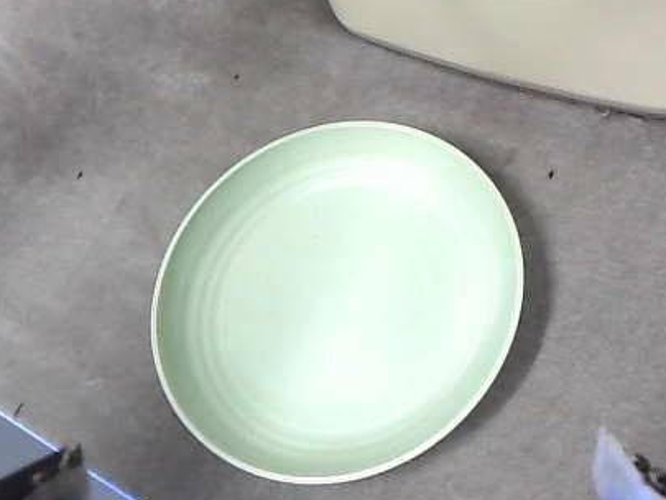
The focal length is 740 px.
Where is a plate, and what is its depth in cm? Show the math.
Position in the image: (339, 298)
Opposite edges: (199, 440), (476, 164)
Span in the image = √((476 - 199)² + (440 - 164)²) = 391 px
Real span ≈ 19.6 cm
Distance = focal length · real span / span in the image = 740 · 19.6 / 391 = 37.1 cm
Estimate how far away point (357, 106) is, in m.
0.44
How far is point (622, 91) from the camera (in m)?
0.36
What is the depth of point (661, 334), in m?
0.35
